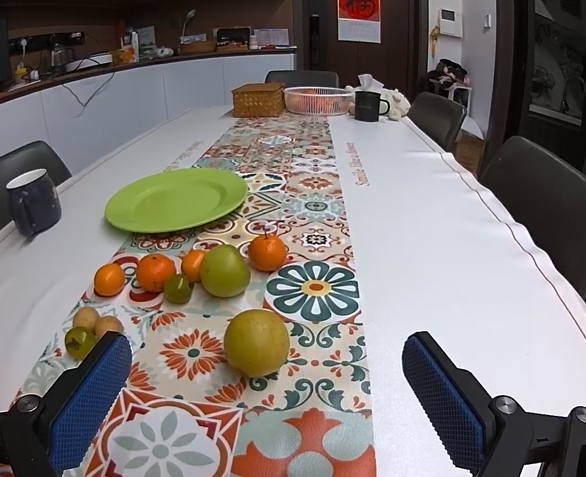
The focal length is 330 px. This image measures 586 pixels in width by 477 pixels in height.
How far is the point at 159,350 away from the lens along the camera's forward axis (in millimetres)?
252

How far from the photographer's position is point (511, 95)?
1.541 meters

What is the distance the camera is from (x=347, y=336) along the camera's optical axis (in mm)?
273

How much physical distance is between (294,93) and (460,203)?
76.3cm

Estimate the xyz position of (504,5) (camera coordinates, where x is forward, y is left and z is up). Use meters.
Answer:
(1.254, -1.264, 1.324)

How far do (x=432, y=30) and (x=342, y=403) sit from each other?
2.546 m

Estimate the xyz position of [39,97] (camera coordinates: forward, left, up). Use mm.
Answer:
(905, 964, 548)

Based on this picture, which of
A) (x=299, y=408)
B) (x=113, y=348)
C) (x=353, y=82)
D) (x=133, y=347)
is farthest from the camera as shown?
(x=353, y=82)

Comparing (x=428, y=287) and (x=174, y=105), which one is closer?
(x=428, y=287)

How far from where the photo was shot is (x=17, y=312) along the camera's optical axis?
0.267 metres

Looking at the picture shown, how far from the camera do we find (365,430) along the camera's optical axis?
0.196m

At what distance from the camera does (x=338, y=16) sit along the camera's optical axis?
207.8 centimetres

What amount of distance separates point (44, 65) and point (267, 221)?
5.779ft

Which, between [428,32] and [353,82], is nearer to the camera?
[428,32]

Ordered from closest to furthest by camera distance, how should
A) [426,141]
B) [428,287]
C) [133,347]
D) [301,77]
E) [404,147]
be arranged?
[133,347] < [428,287] < [404,147] < [426,141] < [301,77]

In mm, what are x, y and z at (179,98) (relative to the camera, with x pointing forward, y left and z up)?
(2030, 766, 965)

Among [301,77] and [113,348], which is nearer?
[113,348]

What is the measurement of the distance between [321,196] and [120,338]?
17.08 inches

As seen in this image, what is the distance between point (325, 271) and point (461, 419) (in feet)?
0.921

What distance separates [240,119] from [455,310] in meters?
0.945

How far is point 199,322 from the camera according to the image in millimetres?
282

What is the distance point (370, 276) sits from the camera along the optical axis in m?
0.342
